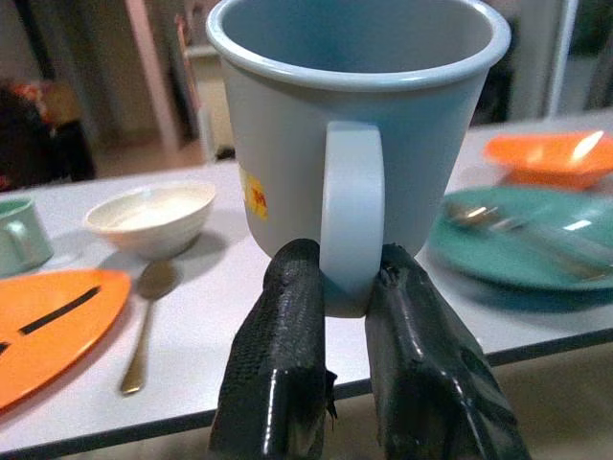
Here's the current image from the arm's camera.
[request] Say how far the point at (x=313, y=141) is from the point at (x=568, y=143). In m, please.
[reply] 0.644 m
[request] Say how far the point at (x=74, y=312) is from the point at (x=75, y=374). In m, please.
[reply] 0.079 m
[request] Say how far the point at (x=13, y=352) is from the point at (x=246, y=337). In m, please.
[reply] 0.368 m
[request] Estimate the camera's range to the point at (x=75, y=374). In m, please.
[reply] 0.313 m
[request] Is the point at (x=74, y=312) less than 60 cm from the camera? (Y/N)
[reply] Y
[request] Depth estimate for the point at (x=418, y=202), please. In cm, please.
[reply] 11.9 cm
